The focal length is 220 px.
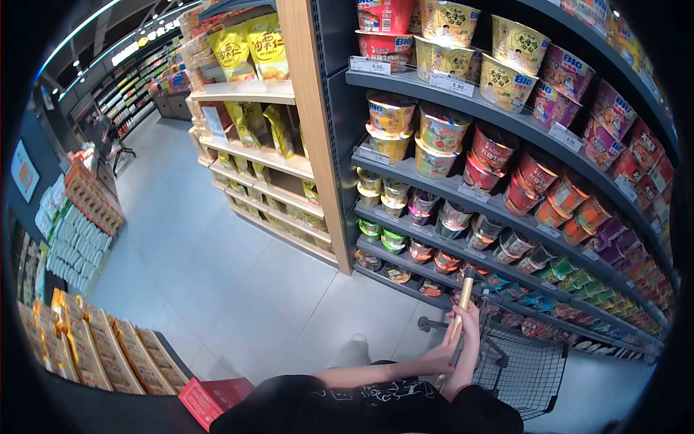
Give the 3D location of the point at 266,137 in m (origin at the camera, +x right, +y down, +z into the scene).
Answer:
(-0.387, -0.381, 0.950)

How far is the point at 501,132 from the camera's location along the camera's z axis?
0.46m

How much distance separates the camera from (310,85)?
449mm

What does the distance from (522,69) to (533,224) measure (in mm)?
478

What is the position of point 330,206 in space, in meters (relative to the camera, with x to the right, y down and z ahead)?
(-0.068, -0.049, 0.857)

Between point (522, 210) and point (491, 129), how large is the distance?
25.9 cm

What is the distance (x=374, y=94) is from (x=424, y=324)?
118.6 centimetres

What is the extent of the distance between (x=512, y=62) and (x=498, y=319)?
4.517 ft

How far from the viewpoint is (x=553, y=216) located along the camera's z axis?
1.435 ft

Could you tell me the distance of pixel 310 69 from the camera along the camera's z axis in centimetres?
41.4

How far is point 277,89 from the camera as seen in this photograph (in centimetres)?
54.2

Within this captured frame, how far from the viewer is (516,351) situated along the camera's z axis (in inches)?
28.41

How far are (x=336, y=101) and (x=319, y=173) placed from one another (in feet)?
0.86

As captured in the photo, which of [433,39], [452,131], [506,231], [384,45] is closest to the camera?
[433,39]

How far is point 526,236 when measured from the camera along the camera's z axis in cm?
58.7

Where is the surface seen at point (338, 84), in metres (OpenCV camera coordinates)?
(-0.024, -0.342, 0.494)

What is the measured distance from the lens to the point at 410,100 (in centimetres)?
52.7

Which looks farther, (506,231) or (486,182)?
(506,231)

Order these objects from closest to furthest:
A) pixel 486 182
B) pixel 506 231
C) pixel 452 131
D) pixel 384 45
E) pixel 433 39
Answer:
pixel 433 39, pixel 384 45, pixel 452 131, pixel 486 182, pixel 506 231

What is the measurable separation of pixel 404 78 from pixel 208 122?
99.5 cm

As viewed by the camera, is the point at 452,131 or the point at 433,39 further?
the point at 452,131

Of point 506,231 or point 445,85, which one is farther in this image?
point 506,231

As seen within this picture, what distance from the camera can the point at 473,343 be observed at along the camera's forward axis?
15.49 inches
